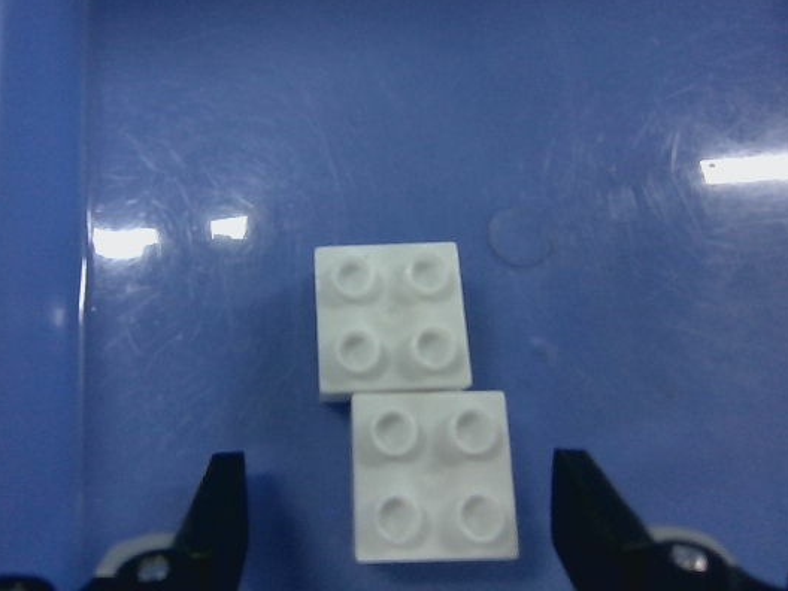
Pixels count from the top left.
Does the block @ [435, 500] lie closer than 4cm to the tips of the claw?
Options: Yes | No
Yes
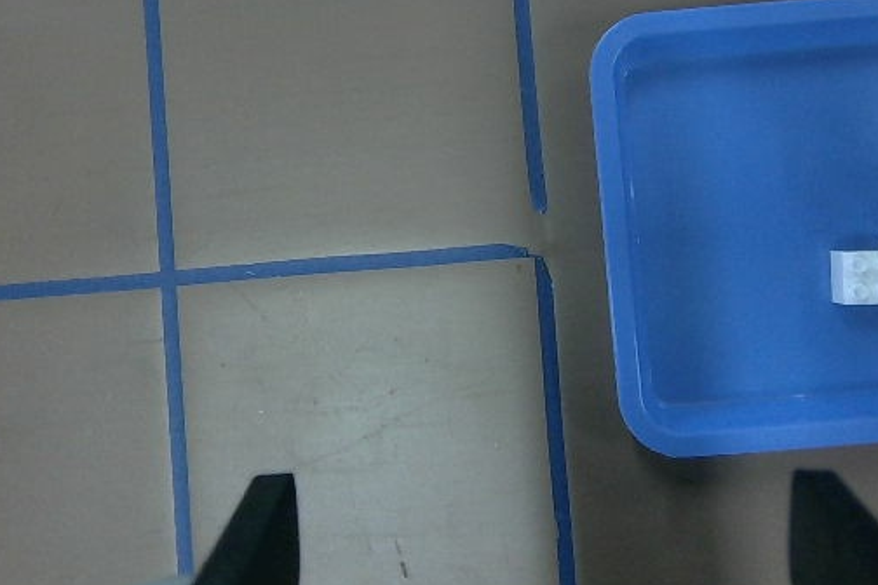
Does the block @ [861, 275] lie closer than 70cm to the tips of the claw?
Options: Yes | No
Yes
